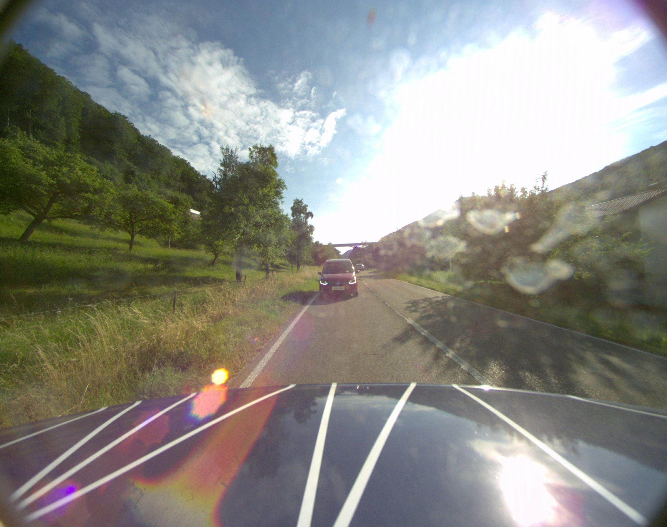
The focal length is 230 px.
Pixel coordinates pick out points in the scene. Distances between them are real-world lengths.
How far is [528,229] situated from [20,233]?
1288 inches

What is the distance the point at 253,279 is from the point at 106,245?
12.2 metres

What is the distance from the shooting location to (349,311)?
796 cm

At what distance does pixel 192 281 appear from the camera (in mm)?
14051

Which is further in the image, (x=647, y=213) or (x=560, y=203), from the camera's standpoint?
(x=647, y=213)

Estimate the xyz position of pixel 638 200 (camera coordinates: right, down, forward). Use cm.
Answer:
(2701, -587, 2081)

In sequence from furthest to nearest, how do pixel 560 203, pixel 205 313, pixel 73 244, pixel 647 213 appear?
pixel 647 213 > pixel 73 244 > pixel 560 203 > pixel 205 313

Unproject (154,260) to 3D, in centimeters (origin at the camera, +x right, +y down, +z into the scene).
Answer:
(-1250, -37, 1621)

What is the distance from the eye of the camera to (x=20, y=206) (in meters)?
13.5

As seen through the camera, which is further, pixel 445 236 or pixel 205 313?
pixel 445 236

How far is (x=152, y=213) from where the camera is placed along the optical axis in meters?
18.4

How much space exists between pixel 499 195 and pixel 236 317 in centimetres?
1243

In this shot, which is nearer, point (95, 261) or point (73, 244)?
point (95, 261)

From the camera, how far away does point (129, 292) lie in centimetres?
1043

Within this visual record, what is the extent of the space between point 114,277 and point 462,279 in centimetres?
2484

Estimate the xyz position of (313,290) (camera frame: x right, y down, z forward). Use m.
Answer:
(-1.27, 1.46, 14.12)

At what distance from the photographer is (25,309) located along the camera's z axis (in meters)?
7.24

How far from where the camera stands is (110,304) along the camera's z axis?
29.2 feet

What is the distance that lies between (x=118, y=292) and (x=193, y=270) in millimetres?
6953

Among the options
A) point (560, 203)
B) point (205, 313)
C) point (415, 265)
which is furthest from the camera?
point (415, 265)

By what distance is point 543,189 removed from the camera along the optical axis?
37.8 ft

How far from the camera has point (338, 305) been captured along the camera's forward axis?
30.7 feet

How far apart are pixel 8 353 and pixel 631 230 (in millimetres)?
35446
